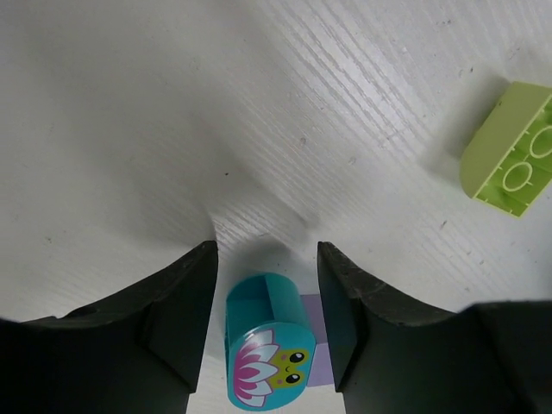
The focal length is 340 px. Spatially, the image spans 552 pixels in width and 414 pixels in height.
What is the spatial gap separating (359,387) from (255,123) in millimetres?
94

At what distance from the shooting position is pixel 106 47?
0.351 ft

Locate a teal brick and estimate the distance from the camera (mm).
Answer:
(263, 349), 140 mm

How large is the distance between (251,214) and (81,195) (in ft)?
0.220

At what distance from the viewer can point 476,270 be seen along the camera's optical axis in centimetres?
19.4

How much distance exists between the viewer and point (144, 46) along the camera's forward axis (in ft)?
0.357

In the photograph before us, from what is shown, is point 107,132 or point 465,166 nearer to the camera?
point 107,132

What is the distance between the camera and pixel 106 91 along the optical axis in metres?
0.113

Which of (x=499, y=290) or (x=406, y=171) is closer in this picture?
(x=406, y=171)

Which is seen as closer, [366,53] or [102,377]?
[102,377]

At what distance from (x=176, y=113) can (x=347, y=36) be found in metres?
0.067

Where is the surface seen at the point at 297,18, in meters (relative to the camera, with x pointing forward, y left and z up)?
(0.114, -0.006, 0.066)

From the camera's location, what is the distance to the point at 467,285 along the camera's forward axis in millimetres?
199

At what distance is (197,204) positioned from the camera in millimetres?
140

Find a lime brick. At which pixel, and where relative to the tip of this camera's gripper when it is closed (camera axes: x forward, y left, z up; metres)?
(509, 152), offset (-0.021, -0.095, 0.039)

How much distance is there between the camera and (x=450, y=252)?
0.182 metres

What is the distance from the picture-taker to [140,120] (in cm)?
12.0

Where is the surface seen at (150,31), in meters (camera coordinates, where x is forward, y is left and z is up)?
(0.107, 0.041, 0.058)

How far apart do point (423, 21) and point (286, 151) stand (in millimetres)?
68
